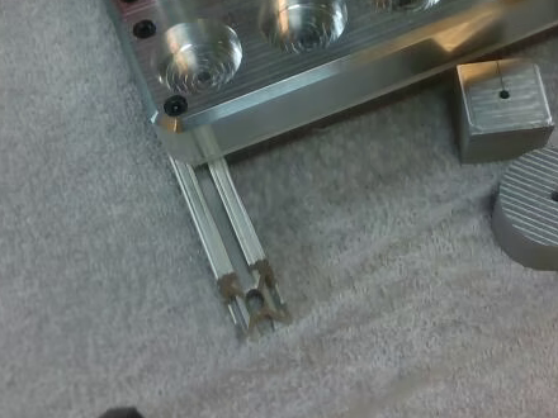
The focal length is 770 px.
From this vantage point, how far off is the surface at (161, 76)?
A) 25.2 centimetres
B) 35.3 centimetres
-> B)
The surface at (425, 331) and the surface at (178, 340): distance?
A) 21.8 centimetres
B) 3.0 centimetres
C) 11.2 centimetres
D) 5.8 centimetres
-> C)
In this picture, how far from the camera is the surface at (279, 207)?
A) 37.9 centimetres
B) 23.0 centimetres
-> A)
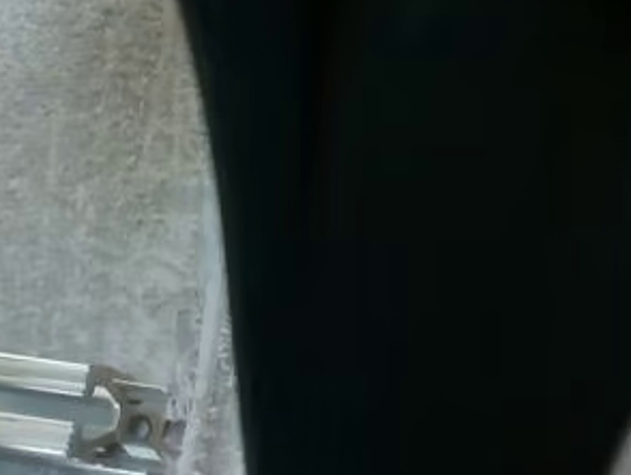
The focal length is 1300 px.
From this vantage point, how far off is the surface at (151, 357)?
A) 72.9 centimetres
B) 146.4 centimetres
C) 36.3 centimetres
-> C)
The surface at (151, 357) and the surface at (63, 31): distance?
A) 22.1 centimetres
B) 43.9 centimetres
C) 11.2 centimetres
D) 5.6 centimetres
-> C)
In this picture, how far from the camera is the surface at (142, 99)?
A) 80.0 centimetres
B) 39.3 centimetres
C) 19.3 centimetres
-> B)
